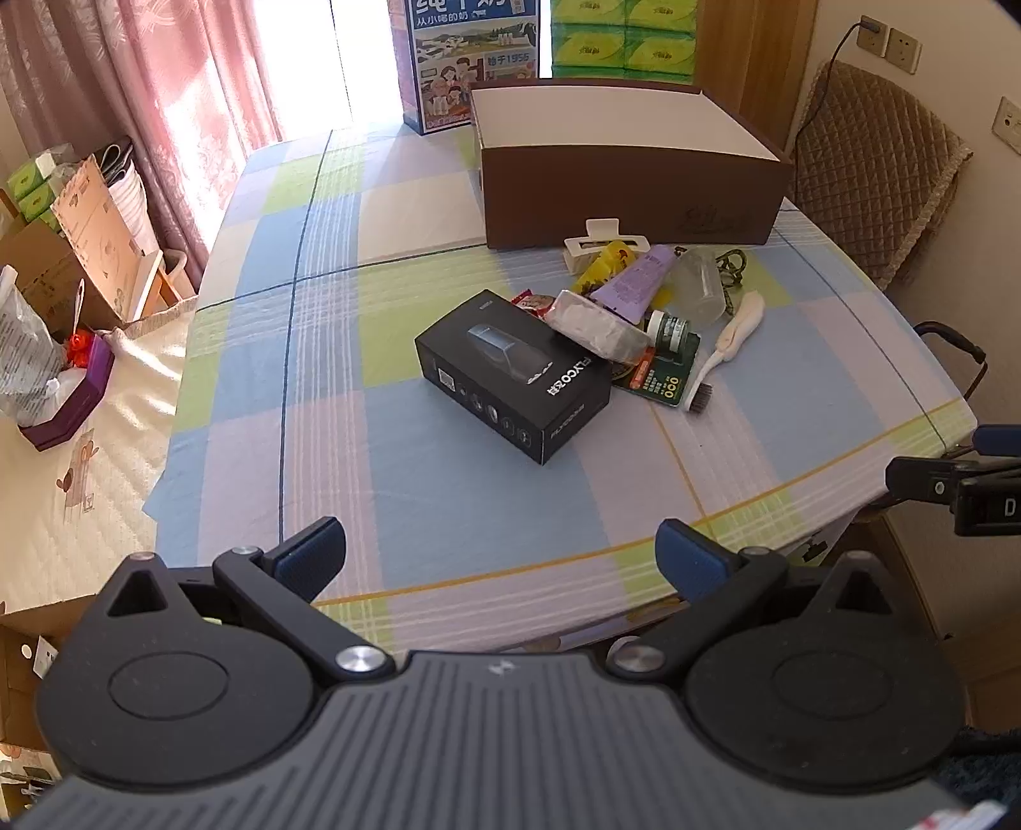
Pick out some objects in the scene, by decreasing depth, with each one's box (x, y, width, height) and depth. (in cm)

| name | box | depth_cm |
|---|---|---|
| green tissue pack | [551, 0, 146, 84] | 62.4 |
| blue milk carton box | [388, 0, 151, 135] | 57.3 |
| yellow snack packet | [569, 241, 68, 55] | 44.1 |
| brown cardboard box | [470, 79, 322, 169] | 40.9 |
| white cleaning brush | [682, 290, 83, 124] | 40.7 |
| clear plastic bottle | [664, 248, 62, 84] | 40.3 |
| purple tube | [590, 245, 86, 80] | 39.1 |
| black product box | [415, 290, 196, 174] | 32.5 |
| white plastic package | [543, 289, 109, 77] | 32.3 |

